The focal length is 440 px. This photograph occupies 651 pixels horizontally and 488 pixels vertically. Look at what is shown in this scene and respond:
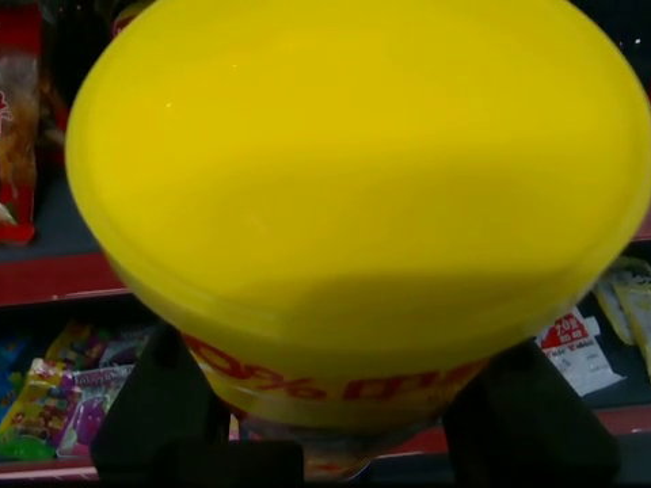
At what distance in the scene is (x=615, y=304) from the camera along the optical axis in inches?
31.34

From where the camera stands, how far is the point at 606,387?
0.698 m

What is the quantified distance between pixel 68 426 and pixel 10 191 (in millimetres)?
451

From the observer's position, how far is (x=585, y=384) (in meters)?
0.693

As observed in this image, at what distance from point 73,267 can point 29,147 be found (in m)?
0.161

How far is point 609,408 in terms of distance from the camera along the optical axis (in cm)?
67.9

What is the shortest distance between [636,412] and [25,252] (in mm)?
841

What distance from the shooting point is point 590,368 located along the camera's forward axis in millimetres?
706

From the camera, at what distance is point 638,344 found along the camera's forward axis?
2.448 ft

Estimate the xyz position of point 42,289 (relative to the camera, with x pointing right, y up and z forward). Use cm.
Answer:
(-25.9, -4.2, 38.4)

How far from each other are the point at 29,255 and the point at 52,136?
18.0cm

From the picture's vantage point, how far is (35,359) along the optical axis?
754mm

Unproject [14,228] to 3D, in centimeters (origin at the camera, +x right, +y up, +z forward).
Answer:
(-29.3, 1.5, 39.4)

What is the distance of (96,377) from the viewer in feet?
2.326

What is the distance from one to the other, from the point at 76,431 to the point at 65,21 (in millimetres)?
593

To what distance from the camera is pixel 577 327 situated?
73.4 cm

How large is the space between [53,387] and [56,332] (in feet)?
0.438

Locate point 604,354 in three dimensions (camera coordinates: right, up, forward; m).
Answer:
(0.452, -0.181, 0.742)
